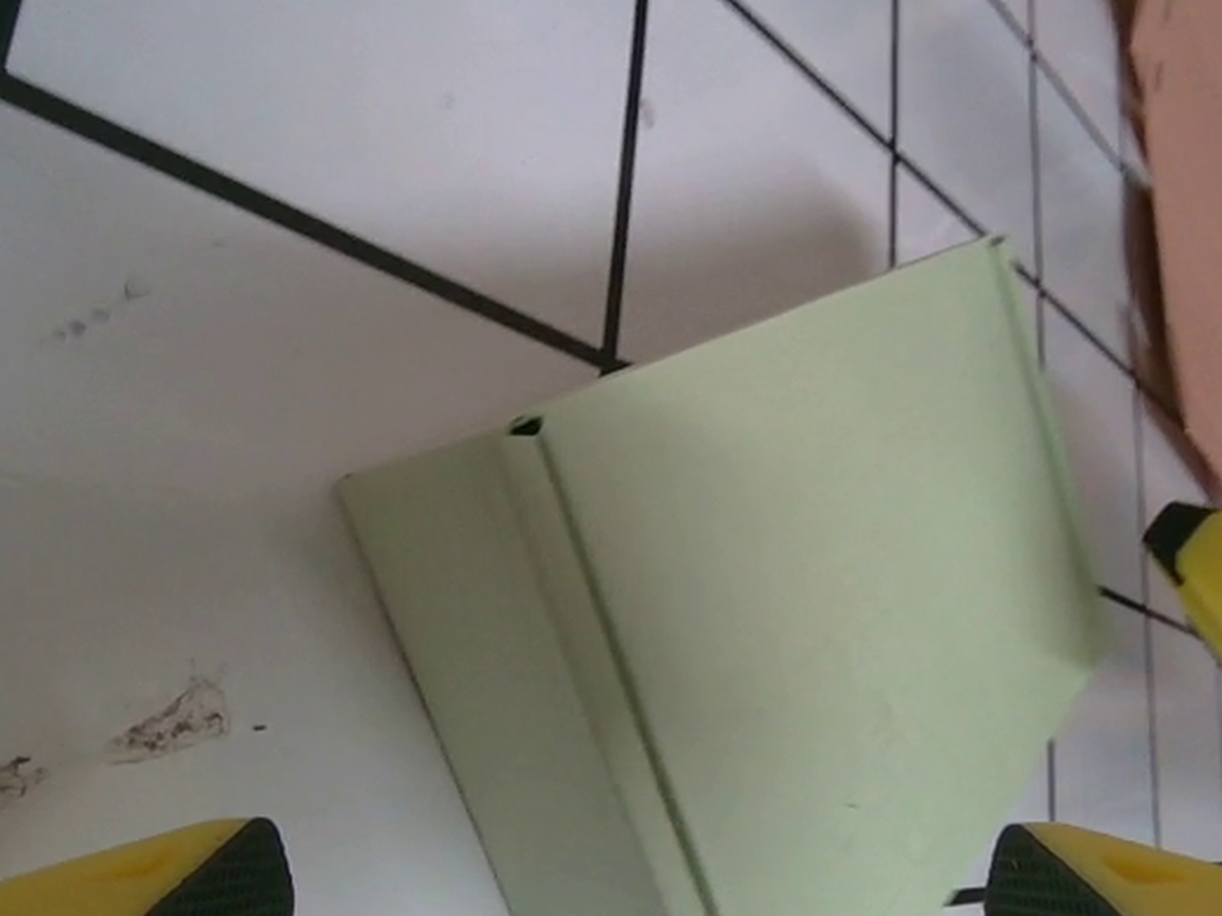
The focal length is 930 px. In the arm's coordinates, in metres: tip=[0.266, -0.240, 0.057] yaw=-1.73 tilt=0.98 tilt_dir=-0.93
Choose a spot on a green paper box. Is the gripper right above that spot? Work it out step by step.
Green paper box: at (747, 615)
Where the gripper would land: (370, 816)
Error right in the picture ≈ 0.032 m
Error up in the picture ≈ 0.027 m
Picture right, in the arm's axes = (cos(yaw), sin(yaw)) = (cos(-1.73), sin(-1.73)) = (-0.159, -0.987)
Picture up, in the arm's axes = (-sin(yaw), cos(yaw)) = (0.987, -0.159)
Move = error right × picture right + error up × picture up = 0.032 × (-0.159, -0.987) + 0.027 × (0.987, -0.159) = (0.022, -0.036) m
Target = tip + move = (0.266, -0.240) + (0.022, -0.036) = (0.288, -0.276) m
Distance to move = √(0.022² + (-0.036)²) = 0.042 m
Lined up (within 0.02 m)? 0.042 ≥ 0.02, so no
